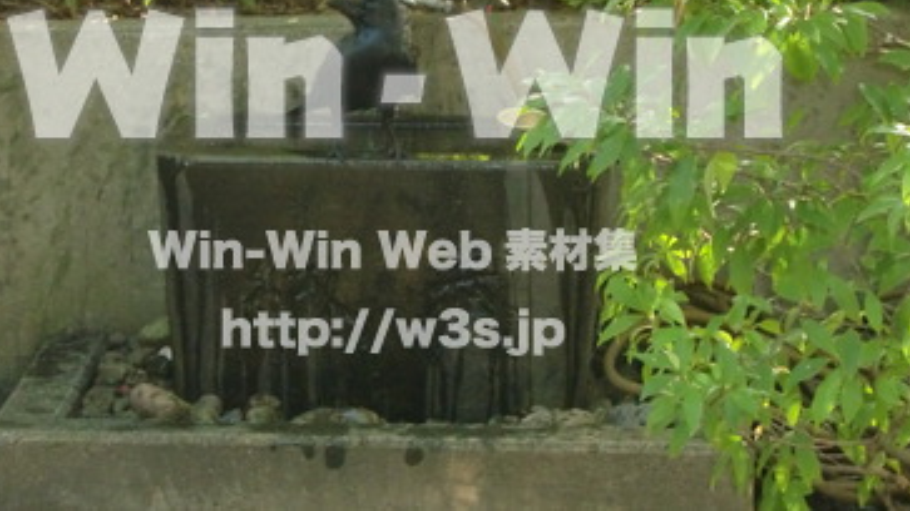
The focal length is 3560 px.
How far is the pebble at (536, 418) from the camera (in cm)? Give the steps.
Endpoints: (519, 422), (553, 422)
Real span ≈ 7.0 cm
Span in the image = 553 - 519 = 34 px
Depth = focal length · real span / span in the image = 3560 · 7.0 / 34 = 732.9 cm
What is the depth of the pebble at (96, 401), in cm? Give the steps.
Endpoints: (81, 401), (115, 401)
Real span ≈ 7.0 cm
Span in the image = 115 - 81 = 34 px
Depth = focal length · real span / span in the image = 3560 · 7.0 / 34 = 732.9 cm
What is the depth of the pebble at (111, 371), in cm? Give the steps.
Endpoints: (97, 365), (129, 371)
Real span ≈ 7.1 cm
Span in the image = √((129 - 97)² + (371 - 365)²) = 33 px
Depth = focal length · real span / span in the image = 3560 · 7.1 / 33 = 765.9 cm
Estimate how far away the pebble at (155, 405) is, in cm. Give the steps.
Endpoints: (127, 394), (191, 414)
Real span ≈ 13.7 cm
Span in the image = √((191 - 127)² + (414 - 394)²) = 67 px
Depth = focal length · real span / span in the image = 3560 · 13.7 / 67 = 727.9 cm
